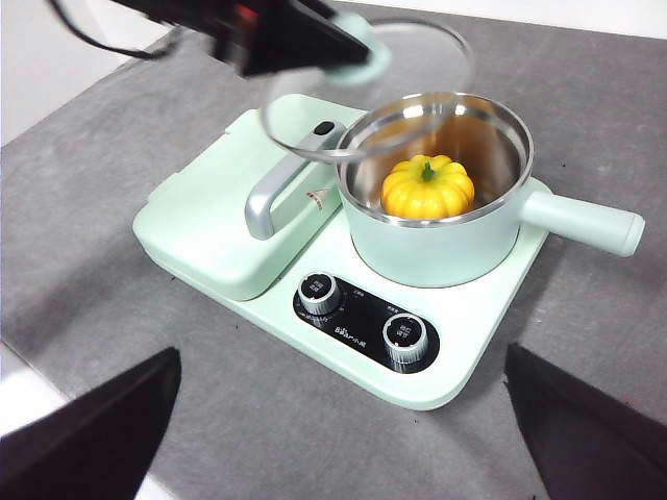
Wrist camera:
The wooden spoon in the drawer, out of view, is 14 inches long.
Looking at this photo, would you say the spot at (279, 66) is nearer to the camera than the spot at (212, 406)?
Yes.

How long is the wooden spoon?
14 inches.

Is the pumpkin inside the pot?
Yes, it is.

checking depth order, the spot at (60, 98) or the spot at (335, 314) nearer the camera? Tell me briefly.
the spot at (335, 314)

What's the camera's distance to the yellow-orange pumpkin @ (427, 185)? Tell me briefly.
Somewhere near 40.1 cm.

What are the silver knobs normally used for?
They are turned to adjust the appliance's settings.

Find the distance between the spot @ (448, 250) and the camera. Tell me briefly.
35.5 cm or so.

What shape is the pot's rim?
Round.

